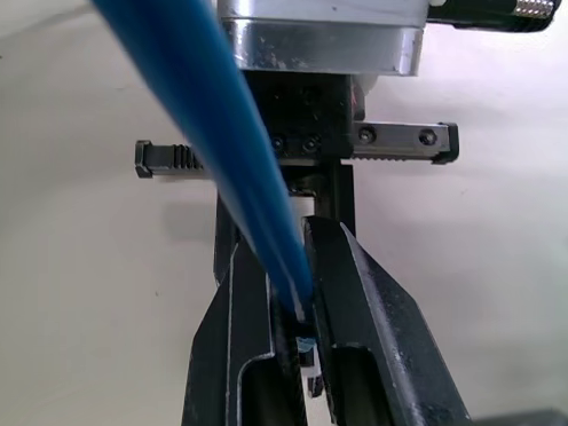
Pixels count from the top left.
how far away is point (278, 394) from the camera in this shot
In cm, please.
6.3

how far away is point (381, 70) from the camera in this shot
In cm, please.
9.0

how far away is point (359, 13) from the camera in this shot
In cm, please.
8.6

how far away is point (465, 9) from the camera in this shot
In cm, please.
11.1

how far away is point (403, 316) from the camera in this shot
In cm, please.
6.7

